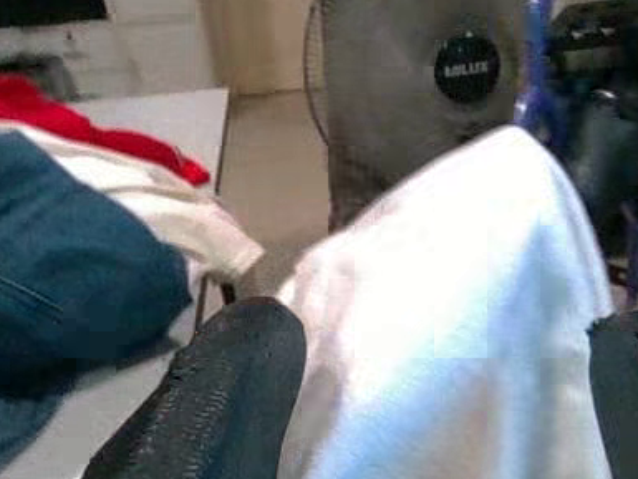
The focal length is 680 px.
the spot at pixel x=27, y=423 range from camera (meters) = 0.423
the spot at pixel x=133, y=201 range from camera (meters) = 0.588
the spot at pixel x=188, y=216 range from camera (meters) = 0.610
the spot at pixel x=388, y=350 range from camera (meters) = 0.101
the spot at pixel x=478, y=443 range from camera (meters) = 0.098
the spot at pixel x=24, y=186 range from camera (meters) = 0.516
